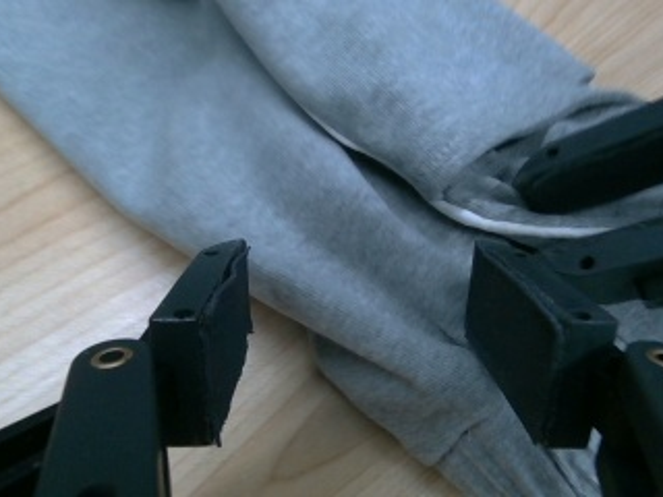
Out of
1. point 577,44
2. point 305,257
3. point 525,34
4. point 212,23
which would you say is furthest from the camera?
point 577,44

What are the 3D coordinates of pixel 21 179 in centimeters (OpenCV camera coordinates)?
(-11.1, -2.5, 15.7)

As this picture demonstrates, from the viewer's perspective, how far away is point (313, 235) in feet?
0.375

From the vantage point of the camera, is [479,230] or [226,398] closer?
[226,398]

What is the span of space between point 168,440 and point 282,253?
5.1cm

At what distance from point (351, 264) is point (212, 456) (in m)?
0.066

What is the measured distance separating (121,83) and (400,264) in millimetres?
131

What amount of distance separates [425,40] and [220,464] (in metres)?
0.125

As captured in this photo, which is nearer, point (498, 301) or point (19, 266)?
point (498, 301)

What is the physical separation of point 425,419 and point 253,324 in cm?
6.1

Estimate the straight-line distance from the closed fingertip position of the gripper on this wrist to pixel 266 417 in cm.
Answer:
4.9

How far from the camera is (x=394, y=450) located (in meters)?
0.126

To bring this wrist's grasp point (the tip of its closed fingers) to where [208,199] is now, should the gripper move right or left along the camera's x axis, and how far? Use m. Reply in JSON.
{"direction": "left", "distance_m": 0.040}

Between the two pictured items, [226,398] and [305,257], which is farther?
[305,257]

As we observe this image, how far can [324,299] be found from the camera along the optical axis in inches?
4.10

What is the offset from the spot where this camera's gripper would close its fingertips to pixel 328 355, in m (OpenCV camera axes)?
(-0.006, 0.023, 0.014)

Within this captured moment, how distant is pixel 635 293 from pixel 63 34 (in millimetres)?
214

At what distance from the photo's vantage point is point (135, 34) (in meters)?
0.177

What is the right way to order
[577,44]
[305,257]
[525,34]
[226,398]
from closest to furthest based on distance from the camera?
[226,398] → [305,257] → [525,34] → [577,44]

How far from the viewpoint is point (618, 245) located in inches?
3.56

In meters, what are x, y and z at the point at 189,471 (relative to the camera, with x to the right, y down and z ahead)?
(-0.038, 0.060, 0.119)

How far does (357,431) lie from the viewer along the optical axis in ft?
0.419

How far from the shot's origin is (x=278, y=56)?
0.429 feet

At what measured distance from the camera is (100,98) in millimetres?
164

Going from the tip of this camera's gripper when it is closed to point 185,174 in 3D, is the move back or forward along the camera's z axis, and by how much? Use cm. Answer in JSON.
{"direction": "forward", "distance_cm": 1.8}

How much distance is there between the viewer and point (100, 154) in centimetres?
15.2

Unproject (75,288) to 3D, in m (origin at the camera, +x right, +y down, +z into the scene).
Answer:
(-0.082, 0.013, 0.140)
